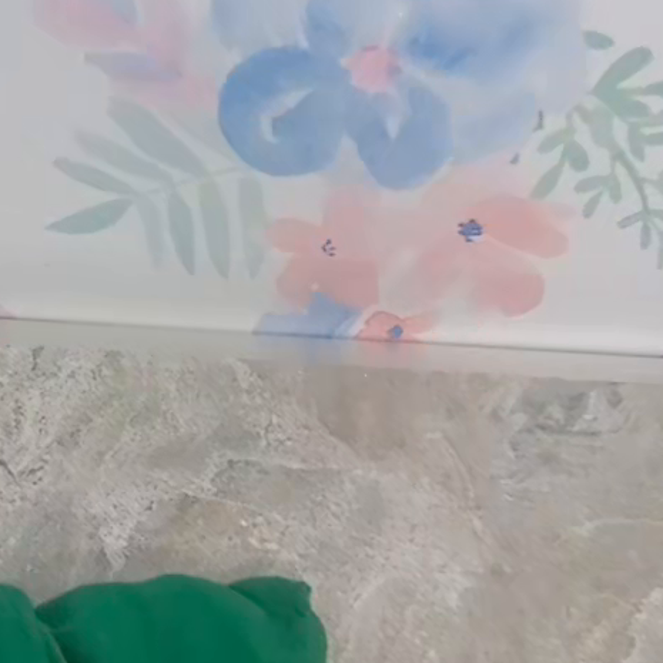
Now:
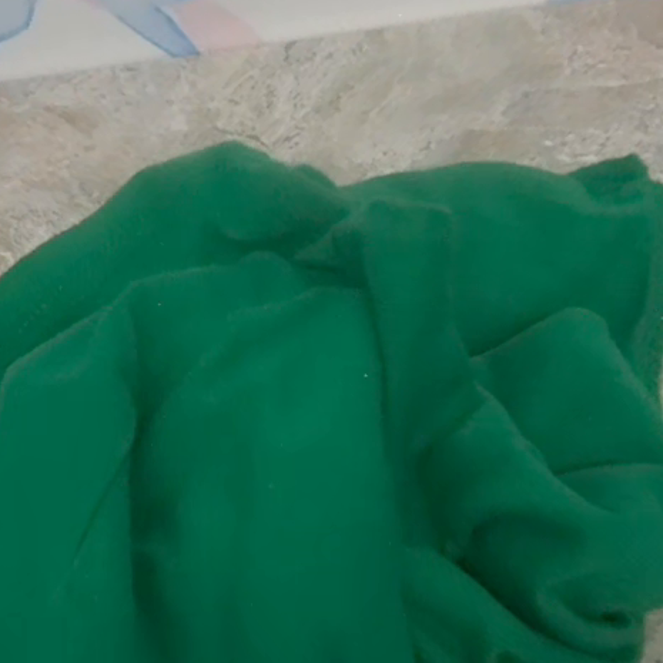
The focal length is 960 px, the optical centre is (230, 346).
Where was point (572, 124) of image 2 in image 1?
[262, 505]
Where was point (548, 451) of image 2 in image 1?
out of view
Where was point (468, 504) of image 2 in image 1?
out of view
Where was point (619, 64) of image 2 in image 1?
[302, 444]
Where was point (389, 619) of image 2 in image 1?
out of view
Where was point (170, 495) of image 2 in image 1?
out of view
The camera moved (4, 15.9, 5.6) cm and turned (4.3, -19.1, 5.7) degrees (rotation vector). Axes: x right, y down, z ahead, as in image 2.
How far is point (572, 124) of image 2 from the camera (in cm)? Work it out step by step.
In image 1: (262, 505)
Lens distortion: small, but non-square pixels can throw off triangulation
Estimated depth: about 33.3 cm
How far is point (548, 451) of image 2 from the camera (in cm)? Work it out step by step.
In image 1: out of view, so can't triangulate
Estimated depth: about 21.4 cm
